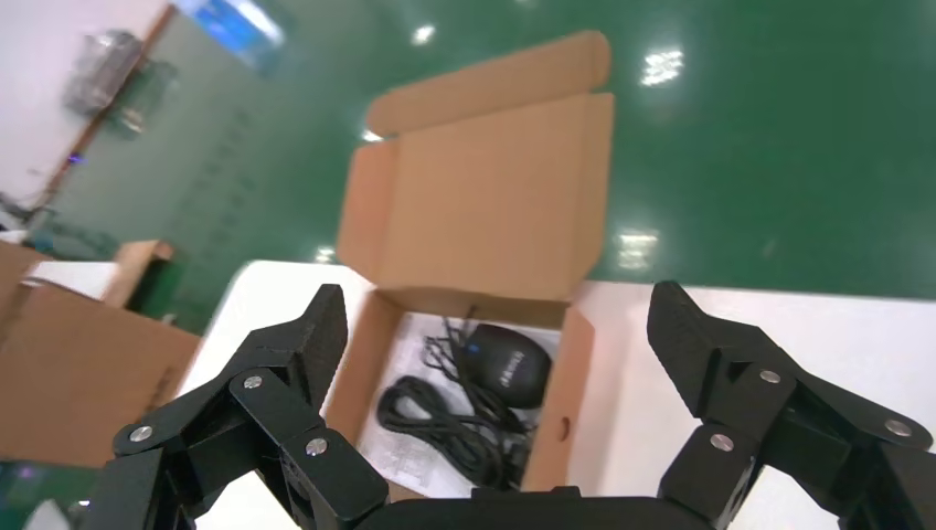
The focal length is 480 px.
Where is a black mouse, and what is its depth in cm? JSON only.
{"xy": [508, 363], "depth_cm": 37.6}
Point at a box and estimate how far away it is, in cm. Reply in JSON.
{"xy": [472, 231], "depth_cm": 43.1}
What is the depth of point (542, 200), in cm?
39.8
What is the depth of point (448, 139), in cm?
49.3
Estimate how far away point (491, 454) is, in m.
0.358
